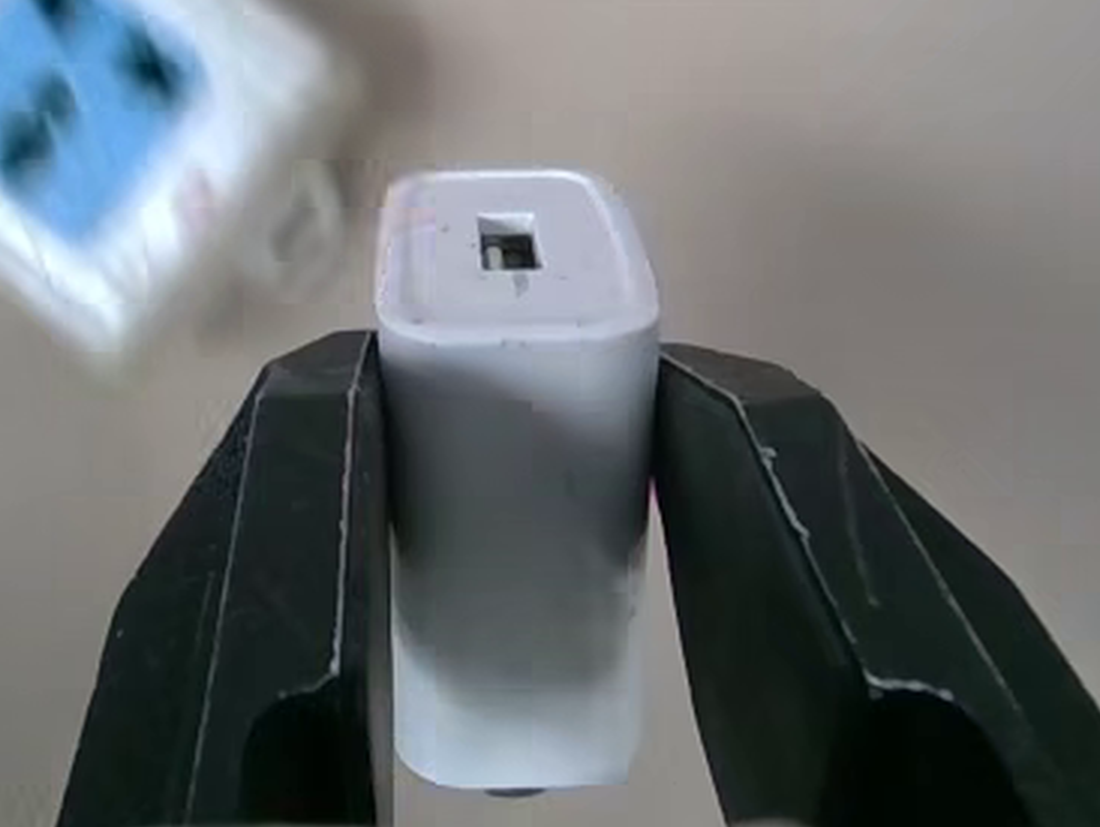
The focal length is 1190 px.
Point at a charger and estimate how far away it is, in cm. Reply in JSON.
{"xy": [518, 308], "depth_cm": 9.0}
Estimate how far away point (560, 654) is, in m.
0.100
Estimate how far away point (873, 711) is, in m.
0.061
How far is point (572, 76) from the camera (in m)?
0.197
